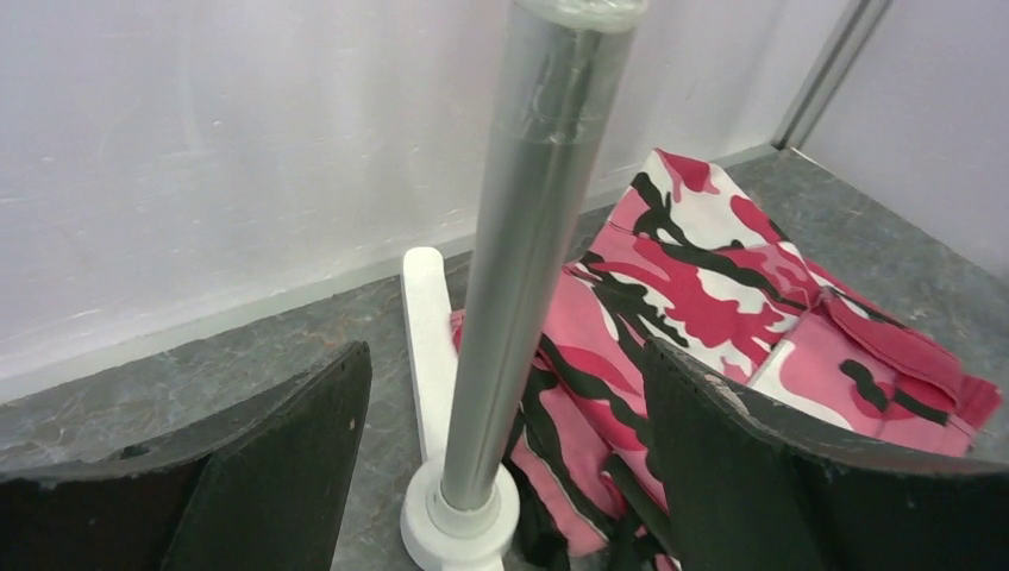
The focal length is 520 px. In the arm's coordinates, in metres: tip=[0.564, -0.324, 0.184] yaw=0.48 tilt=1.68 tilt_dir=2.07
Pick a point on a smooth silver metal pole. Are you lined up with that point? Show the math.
Smooth silver metal pole: pixel (524, 238)
Spot straight below the gripper: (505, 351)
Gap right in the picture ≈ 0.000 m
Gap up in the picture ≈ -0.003 m
Picture right, in the arm's axes = (cos(yaw), sin(yaw)) = (cos(0.48), sin(0.48)) = (0.887, 0.462)
Picture up, in the arm's axes = (-sin(yaw), cos(yaw)) = (-0.462, 0.887)
Move = gap right × picture right + gap up × picture up = 0.000 × (0.887, 0.462) + (-0.003) × (-0.462, 0.887) = (0.001, -0.003) m
New position = tip + move = (0.564, -0.324) + (0.001, -0.003) = (0.565, -0.327) m
Length of the move = √(0.001² + (-0.003)²) = 0.003 m
Lined up (within 0.02 m)? 0.003 < 0.02, so yes
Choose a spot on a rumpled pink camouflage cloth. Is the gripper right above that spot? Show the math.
Rumpled pink camouflage cloth: pixel (715, 286)
Spot straight below the gripper: (505, 351)
Gap right in the picture ≈ 0.163 m
Gap up in the picture ≈ 0.171 m
Picture right, in the arm's axes = (cos(yaw), sin(yaw)) = (cos(0.48), sin(0.48)) = (0.887, 0.462)
Picture up, in the arm's axes = (-sin(yaw), cos(yaw)) = (-0.462, 0.887)
Move = gap right × picture right + gap up × picture up = 0.163 × (0.887, 0.462) + 0.171 × (-0.462, 0.887) = (0.066, 0.227) m
New position = tip + move = (0.564, -0.324) + (0.066, 0.227) = (0.630, -0.097) m
Length of the move = √(0.066² + 0.227²) = 0.236 m
Lined up (within 0.02 m)? 0.236 ≥ 0.02, so no
